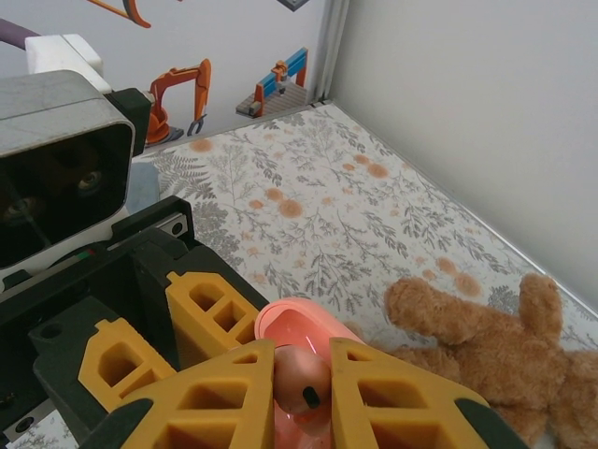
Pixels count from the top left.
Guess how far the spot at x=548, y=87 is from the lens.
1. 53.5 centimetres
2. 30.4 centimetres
1. 53.5 centimetres
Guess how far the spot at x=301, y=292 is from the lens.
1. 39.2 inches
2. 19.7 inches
2. 19.7 inches
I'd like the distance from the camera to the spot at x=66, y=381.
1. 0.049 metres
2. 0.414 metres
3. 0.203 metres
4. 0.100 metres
4. 0.100 metres
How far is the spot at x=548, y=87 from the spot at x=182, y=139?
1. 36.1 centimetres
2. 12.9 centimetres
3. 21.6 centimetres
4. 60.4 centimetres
4. 60.4 centimetres
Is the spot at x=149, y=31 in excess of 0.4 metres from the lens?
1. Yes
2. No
1. Yes
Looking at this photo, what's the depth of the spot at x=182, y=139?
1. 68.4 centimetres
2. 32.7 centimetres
1. 68.4 centimetres
